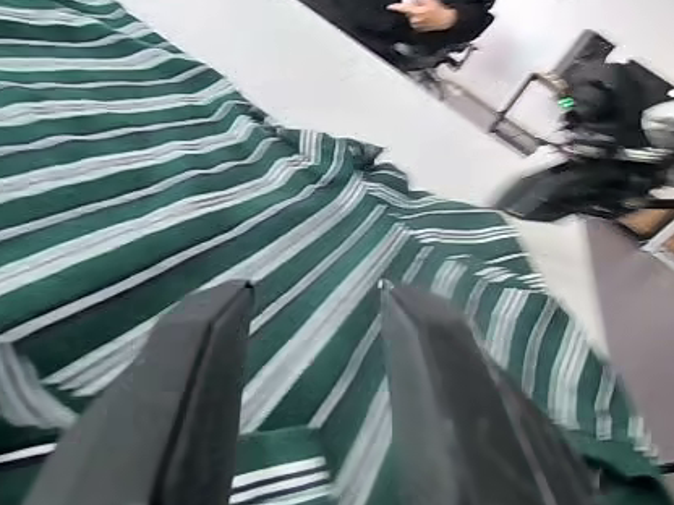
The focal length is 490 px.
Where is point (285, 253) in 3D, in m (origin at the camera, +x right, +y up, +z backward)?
(-0.024, 0.000, -0.223)

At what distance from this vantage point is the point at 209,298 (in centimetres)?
8.4

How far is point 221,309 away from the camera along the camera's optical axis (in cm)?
7.9

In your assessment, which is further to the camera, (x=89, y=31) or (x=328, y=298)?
(x=89, y=31)

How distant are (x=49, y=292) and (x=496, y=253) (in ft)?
0.86

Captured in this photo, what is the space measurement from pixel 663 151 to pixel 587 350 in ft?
0.60

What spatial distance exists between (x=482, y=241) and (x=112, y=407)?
29.3 centimetres

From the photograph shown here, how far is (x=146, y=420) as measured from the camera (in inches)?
2.30

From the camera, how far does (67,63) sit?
256mm

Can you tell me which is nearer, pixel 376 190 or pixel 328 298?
pixel 328 298

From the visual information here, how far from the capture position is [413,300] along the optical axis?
85 mm

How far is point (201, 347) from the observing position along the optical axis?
0.07 meters

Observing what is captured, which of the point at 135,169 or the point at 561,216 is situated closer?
the point at 135,169

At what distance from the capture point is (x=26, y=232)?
0.503 ft

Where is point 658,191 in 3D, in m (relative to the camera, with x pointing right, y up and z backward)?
(0.232, 0.044, -0.375)

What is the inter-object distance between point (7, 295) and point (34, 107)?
11.8 centimetres

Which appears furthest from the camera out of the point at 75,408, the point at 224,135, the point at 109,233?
the point at 224,135

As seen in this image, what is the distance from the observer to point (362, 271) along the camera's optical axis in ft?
0.81

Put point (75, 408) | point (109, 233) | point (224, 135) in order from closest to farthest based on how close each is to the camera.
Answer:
point (75, 408)
point (109, 233)
point (224, 135)

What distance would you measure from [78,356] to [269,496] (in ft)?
0.21

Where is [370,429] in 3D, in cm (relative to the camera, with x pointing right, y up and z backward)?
(1.1, -6.2, -17.4)

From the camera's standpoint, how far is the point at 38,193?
0.17 meters

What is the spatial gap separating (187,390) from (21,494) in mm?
69
